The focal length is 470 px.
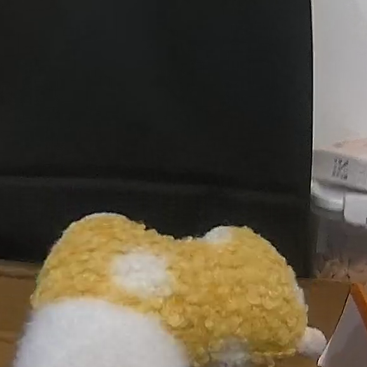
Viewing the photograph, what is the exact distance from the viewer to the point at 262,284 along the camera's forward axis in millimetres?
144

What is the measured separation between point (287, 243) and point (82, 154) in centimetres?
14.4

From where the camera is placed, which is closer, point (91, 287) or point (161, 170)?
point (91, 287)

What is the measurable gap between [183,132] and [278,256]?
14.7 cm

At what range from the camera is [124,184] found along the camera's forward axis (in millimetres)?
306

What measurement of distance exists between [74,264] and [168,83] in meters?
0.174

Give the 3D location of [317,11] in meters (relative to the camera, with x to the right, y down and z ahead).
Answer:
(0.116, -0.145, 0.366)

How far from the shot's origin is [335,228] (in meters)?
0.304

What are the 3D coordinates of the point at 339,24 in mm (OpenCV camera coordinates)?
(134, -135, 366)

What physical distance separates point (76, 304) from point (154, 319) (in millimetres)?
21

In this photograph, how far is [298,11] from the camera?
25.2 cm

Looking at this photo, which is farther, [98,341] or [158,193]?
[158,193]

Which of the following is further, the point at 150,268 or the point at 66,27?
the point at 66,27

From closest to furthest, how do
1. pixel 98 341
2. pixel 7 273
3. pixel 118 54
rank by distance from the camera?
pixel 98 341 < pixel 118 54 < pixel 7 273

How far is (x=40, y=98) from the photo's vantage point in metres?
0.303

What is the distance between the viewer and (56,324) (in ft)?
0.381

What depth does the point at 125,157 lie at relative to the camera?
0.302 metres

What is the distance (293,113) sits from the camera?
0.269m

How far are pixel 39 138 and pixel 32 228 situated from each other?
6.6 cm

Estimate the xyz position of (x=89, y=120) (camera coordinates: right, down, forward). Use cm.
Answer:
(-5.9, -4.2, 30.1)

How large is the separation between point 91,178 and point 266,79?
13.1cm

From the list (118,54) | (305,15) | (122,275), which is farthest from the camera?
(118,54)

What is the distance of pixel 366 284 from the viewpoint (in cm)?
30.9
